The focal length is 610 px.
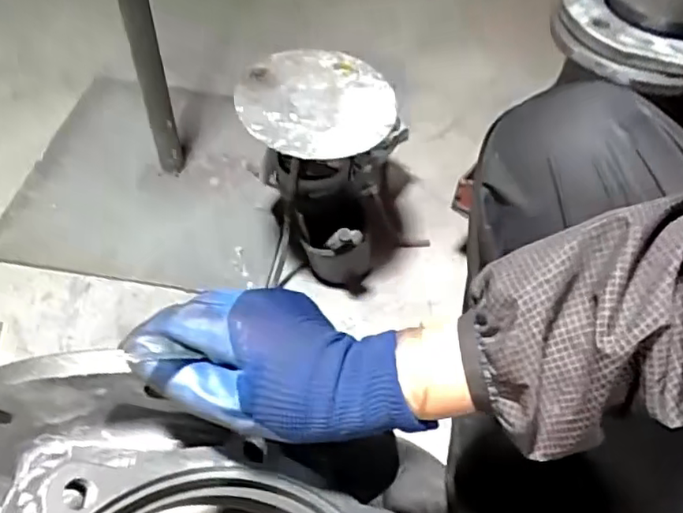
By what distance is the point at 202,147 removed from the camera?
910 millimetres

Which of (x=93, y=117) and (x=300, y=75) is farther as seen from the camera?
(x=93, y=117)

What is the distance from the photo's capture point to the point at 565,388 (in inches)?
11.79

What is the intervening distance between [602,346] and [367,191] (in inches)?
19.79

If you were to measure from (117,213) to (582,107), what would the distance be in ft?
2.105

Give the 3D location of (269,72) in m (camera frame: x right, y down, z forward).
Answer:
(-0.076, -0.193, 0.644)

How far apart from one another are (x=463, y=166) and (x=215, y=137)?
39.2 cm

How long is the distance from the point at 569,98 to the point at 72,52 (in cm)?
95.6

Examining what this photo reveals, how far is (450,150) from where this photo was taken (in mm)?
993

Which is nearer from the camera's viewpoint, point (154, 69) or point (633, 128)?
point (633, 128)

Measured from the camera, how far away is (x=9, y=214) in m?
0.804

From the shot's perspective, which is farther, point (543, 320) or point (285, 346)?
point (285, 346)

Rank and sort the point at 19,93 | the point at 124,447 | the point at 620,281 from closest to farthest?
the point at 620,281 < the point at 124,447 < the point at 19,93

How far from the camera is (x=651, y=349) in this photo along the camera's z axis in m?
0.266

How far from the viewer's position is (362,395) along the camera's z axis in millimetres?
321

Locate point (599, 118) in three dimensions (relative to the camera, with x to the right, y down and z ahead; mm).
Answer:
(145, -77, 344)

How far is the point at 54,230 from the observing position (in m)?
0.800

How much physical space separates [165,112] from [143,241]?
0.173 meters

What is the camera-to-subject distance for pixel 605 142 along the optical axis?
348mm

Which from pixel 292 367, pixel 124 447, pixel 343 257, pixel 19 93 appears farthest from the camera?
pixel 19 93

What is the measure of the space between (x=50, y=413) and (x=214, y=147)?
0.598 m

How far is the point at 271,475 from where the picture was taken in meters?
0.359

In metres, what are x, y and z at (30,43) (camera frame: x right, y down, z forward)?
(-0.539, -0.370, 1.064)
